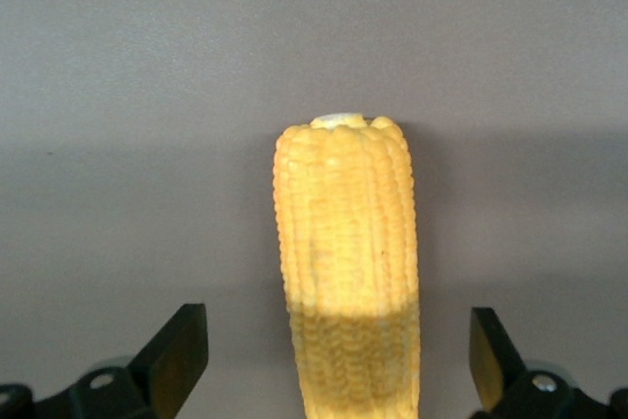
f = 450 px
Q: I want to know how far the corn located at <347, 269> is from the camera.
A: 15.1 cm.
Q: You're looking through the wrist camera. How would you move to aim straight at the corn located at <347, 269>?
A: 0.3 cm to the right, 2.2 cm up.
